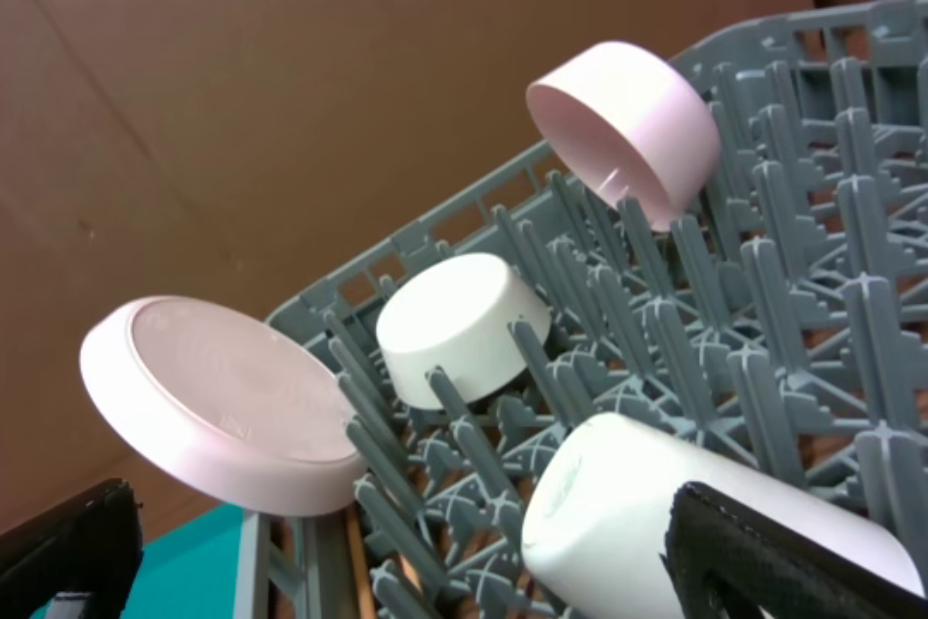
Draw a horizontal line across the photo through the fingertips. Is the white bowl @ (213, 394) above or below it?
In the photo, the white bowl @ (213, 394) is above the fingertips.

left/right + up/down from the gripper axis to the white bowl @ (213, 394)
To line the gripper up with the white bowl @ (213, 394) in its own frame, it should move 10.0 cm left and 9.2 cm down.

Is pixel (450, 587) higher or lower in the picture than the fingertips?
Pixel (450, 587) is lower in the picture.

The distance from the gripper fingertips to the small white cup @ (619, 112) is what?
The separation between the fingertips and the small white cup @ (619, 112) measures 25.1 cm.

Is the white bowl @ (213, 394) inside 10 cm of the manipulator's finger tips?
No

